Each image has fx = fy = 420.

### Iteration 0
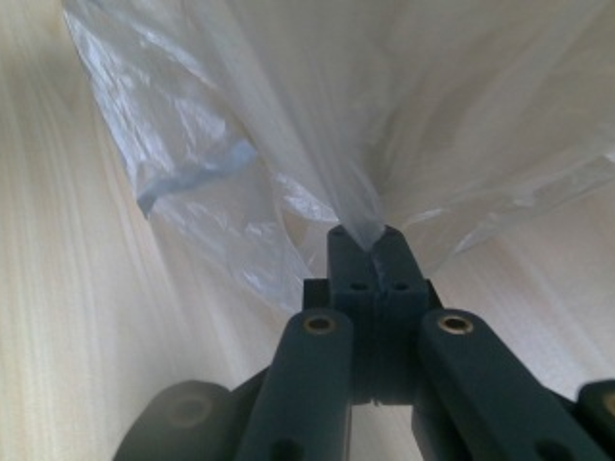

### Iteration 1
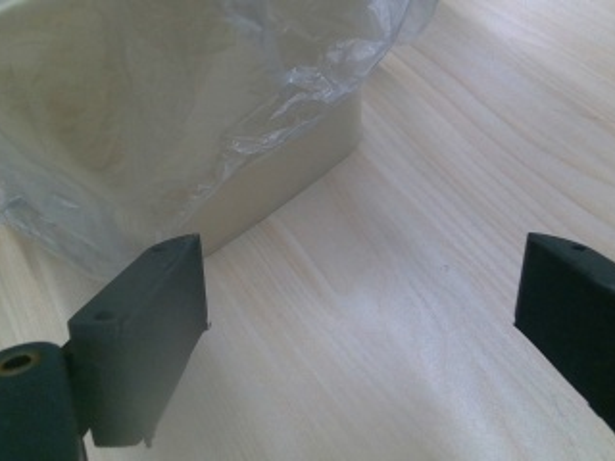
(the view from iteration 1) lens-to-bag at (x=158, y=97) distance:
124 mm
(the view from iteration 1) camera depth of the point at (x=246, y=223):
224 mm
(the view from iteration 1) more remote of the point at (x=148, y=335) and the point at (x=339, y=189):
the point at (x=339, y=189)
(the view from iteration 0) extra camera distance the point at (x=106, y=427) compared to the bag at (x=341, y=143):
31 mm
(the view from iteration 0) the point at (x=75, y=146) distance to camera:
229 mm
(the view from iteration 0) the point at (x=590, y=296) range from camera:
147 mm
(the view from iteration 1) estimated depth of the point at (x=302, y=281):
209 mm
